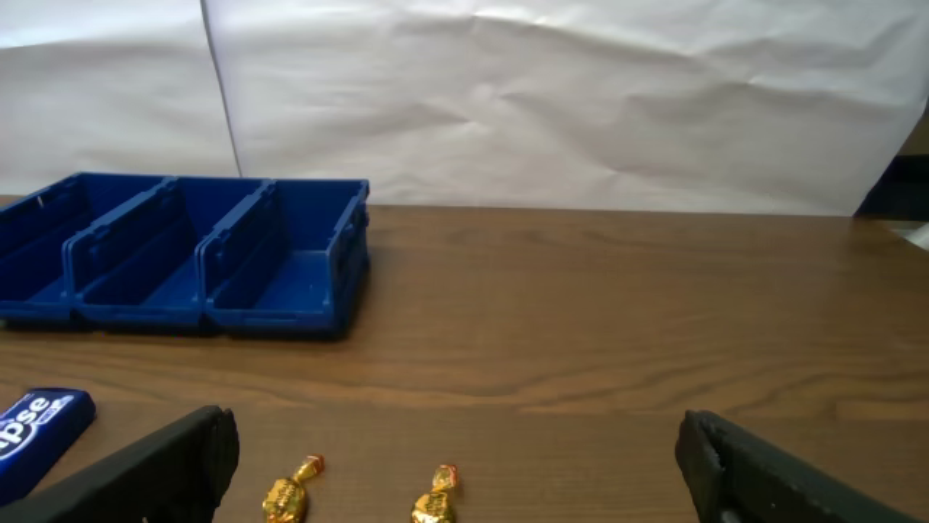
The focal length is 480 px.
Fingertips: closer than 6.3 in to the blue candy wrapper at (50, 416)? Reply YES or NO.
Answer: NO
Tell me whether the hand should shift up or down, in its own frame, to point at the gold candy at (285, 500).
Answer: down
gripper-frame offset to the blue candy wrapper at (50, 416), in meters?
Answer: left 0.248 m, then down 0.138 m, then forward 0.127 m
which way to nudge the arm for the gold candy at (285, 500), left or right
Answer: left
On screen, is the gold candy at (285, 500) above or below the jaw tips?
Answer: below
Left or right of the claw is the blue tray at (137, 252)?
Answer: left
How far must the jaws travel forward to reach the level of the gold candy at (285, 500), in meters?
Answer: 0.089 m
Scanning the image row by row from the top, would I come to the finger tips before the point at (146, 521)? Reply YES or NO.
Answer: YES
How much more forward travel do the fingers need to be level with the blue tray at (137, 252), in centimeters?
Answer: 28.9 cm
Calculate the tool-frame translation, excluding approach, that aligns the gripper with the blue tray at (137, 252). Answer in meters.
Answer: left 0.288 m, then down 0.110 m
